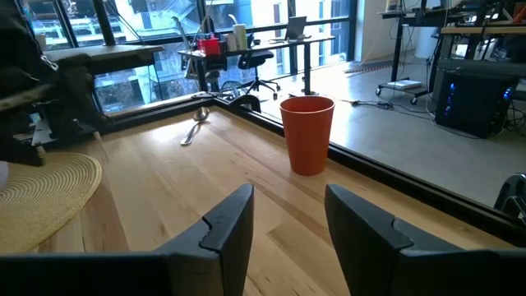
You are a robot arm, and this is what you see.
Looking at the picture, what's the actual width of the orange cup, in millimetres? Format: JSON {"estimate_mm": 62}
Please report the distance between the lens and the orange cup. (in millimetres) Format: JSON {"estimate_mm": 363}
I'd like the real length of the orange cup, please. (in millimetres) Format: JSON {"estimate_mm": 119}
